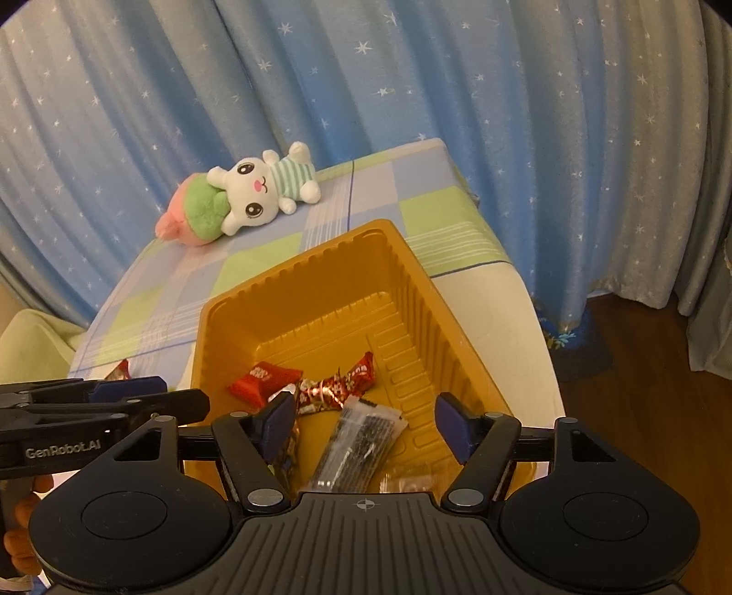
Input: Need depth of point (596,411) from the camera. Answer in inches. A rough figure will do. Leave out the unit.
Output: 32
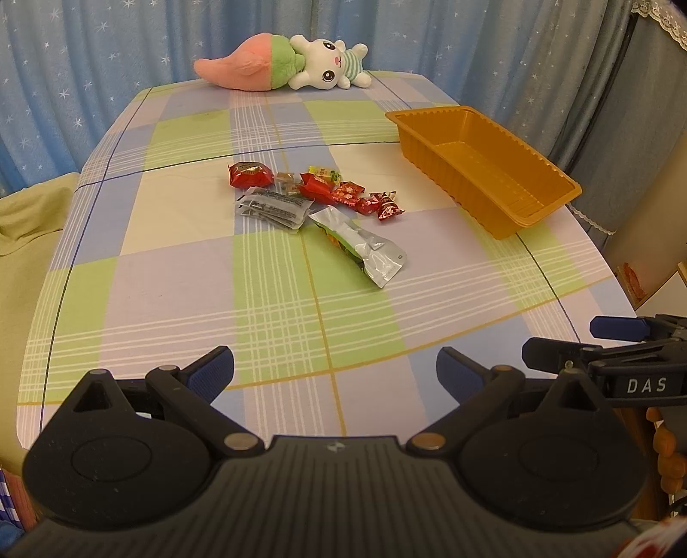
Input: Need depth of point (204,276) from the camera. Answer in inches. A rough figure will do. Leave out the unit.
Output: 12
